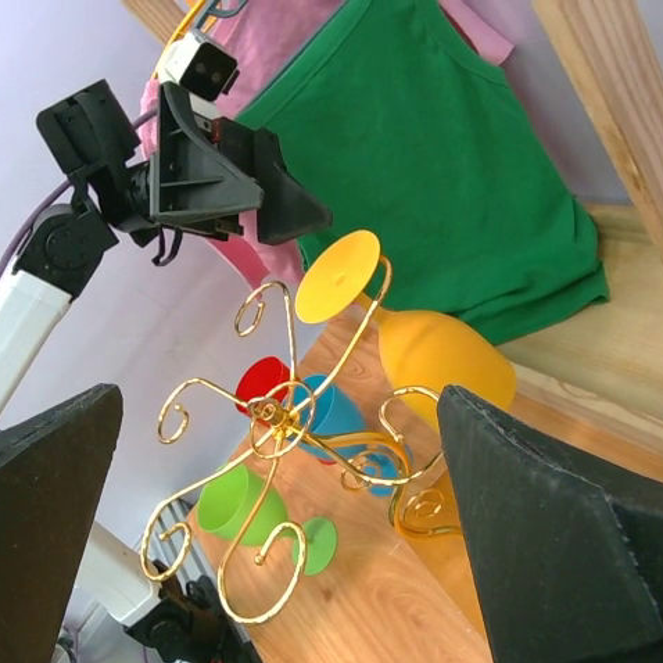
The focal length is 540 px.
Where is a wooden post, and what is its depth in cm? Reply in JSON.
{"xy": [599, 38], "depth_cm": 29.0}
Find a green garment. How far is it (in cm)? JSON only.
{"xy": [405, 132], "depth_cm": 58.3}
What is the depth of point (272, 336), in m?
0.992
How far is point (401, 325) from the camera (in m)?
0.391
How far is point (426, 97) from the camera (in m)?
0.560
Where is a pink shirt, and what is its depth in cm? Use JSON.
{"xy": [269, 31], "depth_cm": 59.4}
